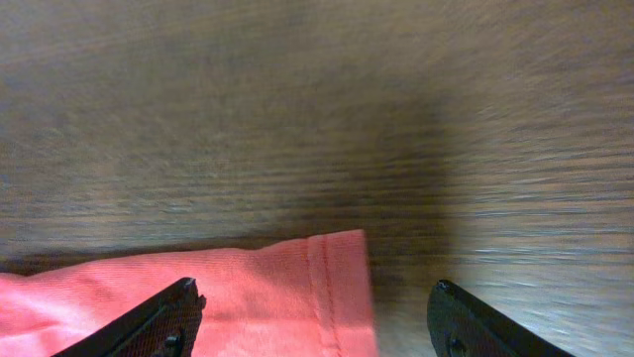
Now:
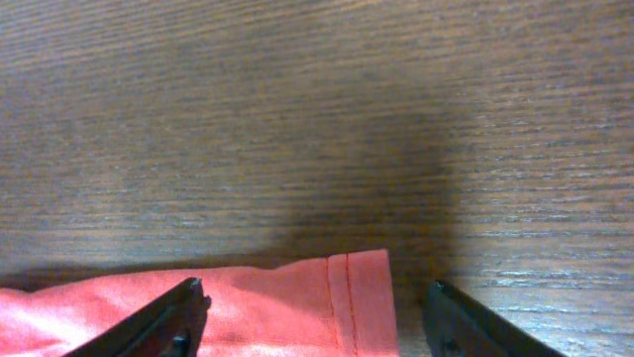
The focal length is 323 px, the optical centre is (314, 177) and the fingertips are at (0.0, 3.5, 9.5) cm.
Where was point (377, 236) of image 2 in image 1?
[356, 218]
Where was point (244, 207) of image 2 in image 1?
[230, 193]
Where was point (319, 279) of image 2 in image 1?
[299, 258]
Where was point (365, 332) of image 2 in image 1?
[341, 306]
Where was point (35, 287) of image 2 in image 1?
[32, 271]
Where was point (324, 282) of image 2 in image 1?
[303, 261]
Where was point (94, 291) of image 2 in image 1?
[88, 274]
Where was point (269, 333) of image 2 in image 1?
[253, 310]
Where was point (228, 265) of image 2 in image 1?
[214, 247]
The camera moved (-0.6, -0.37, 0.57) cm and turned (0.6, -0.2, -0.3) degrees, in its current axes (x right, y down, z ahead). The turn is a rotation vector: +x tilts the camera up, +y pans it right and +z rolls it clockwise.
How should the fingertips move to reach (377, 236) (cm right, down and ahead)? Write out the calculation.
In image 1: (356, 218)
Lens distortion: small
Corrected for the turn = (356, 218) rotated by (-0.6, 0.2, 0.3) degrees = (357, 222)
Parallax in x = 357 - 377 = -20 px
Pixels from centre = 357 - 314 = 43 px
Depth = (focal length * move right - pixels from centre * move ahead) / parallax = (323 * (-0.6) - 43 * 0.57) / (-20) = (-193.8 - 24.51) / (-20) = -218.31 / (-20) = 10.9 cm
Right of the camera = (x - centre x) * depth / focal length = (377 - 314) * 10.9 / 323 = 2.1 cm
Down from the camera = (y - centre y) * depth / focal length = (236 - 177) * 10.9 / 323 = 2.0 cm
Offset = (right, down, depth) - fingertips = (2.1, 2.0, 10.9) - (0.0, 3.5, 9.5) = (2.1, -1.5, 1.4) cm
Between the fingers? no
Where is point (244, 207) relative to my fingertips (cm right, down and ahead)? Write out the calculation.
In image 1: (230, 193)
Lens distortion: small
Corrected for the turn = (230, 193) rotated by (-0.6, 0.2, 0.3) degrees = (231, 196)
Parallax in x = 231 - 244 = -13 px
Pixels from centre = 231 - 314 = -83 px
Depth = (focal length * move right - pixels from centre * move ahead) / parallax = (323 * (-0.6) - (-83) * 0.57) / (-13) = (-193.8 - (-47.31)) / (-13) = -146.49 / (-13) = 11.3 cm
Right of the camera = (x - centre x) * depth / focal length = (244 - 314) * 11.3 / 323 = -2.4 cm
Down from the camera = (y - centre y) * depth / focal length = (207 - 177) * 11.3 / 323 = 1.0 cm
Offset = (right, down, depth) - fingertips = (-2.4, 1.0, 11.3) - (0.0, 3.5, 9.5) = (-2.4, -2.5, 1.8) cm
Between the fingers? no
